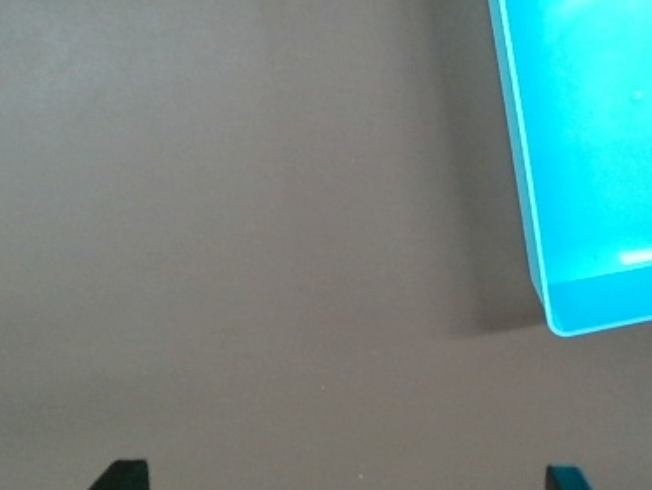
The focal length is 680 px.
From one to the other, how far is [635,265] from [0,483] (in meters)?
0.63

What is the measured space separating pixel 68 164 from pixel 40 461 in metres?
0.29

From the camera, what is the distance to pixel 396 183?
0.59 meters

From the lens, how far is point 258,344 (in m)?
0.63

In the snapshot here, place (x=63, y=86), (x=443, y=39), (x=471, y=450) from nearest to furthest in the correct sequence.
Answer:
(x=443, y=39) < (x=63, y=86) < (x=471, y=450)

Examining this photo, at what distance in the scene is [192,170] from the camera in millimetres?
600

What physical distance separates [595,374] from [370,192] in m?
0.27

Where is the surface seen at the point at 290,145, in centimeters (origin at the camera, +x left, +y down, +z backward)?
(3.0, -8.6, -58.8)

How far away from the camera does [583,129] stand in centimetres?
56.2

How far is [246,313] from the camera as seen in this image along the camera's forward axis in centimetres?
62.4

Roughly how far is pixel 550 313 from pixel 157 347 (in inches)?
13.90

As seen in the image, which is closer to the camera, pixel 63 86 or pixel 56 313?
pixel 63 86

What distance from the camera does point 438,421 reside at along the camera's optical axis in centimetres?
63.1

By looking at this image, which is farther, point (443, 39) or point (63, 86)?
point (63, 86)

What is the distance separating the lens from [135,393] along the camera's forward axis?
65.0 centimetres

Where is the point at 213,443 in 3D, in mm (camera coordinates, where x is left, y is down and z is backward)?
(105, 188, -655)

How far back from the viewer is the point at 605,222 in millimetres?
578

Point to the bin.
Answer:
[534, 215]
